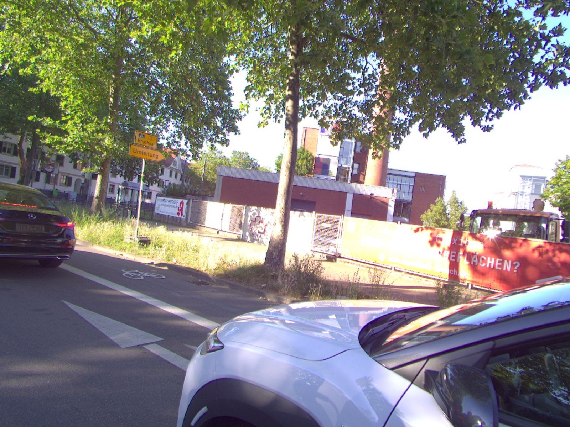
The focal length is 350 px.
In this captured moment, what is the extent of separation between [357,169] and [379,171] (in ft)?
28.3

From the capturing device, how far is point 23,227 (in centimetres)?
576

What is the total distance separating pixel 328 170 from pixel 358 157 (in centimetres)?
1107

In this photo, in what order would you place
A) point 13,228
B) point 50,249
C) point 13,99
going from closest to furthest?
point 13,228 < point 50,249 < point 13,99

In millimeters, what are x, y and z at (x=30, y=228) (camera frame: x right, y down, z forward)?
(-4060, 231, 5849)

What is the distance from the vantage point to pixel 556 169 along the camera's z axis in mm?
25379

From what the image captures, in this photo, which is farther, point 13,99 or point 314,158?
point 314,158

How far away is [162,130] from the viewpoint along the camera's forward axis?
731 inches

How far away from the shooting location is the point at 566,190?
23615 mm

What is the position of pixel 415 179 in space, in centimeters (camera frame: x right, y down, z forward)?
(2324, -573, 6132)

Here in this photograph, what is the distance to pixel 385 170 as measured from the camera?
5447cm

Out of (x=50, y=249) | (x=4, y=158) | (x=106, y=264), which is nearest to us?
(x=50, y=249)

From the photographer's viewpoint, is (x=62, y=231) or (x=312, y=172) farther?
(x=312, y=172)

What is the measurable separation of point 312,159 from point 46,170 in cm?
4004

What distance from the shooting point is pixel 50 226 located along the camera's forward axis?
607 centimetres

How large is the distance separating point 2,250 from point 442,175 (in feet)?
211

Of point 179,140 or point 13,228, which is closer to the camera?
point 13,228

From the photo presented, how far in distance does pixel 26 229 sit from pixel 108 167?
11.5 meters

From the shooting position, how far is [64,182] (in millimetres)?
59008

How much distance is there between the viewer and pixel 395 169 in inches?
2427

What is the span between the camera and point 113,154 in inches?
637

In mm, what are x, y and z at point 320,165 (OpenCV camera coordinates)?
(5507, -7081, 54366)

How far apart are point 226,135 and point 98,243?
31.3 ft
